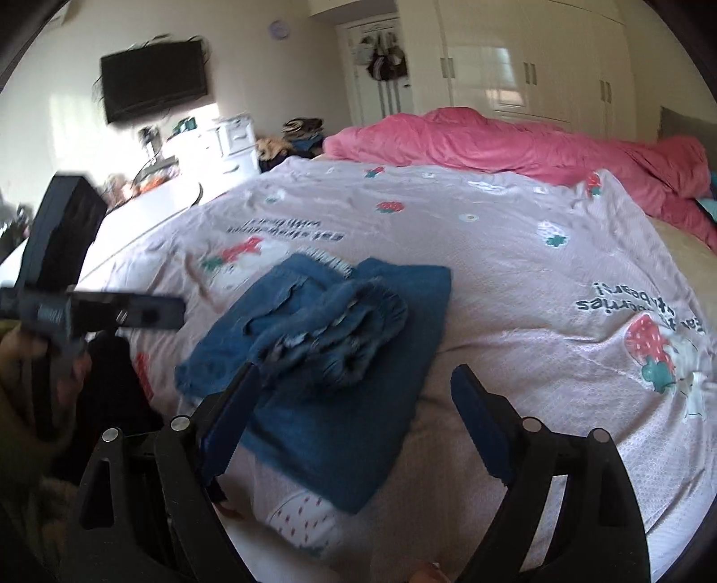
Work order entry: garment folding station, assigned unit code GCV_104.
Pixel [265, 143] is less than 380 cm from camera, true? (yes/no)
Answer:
Yes.
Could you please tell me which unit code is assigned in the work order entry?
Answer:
The assigned unit code is GCV_104.
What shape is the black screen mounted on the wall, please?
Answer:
Rectangular
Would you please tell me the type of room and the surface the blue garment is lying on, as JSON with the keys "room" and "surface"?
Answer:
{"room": "bedroom", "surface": "bed"}
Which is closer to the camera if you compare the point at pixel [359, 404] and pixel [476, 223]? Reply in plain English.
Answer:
In this photo, of the point at pixel [359, 404] and pixel [476, 223], the one closer to the camera is the point at pixel [359, 404].
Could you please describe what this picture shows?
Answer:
A blue denim garment lies partly folded on a bed with a strawberry-patterned cover, with black gripper jaws in the foreground and a hand holding a black device at the left.
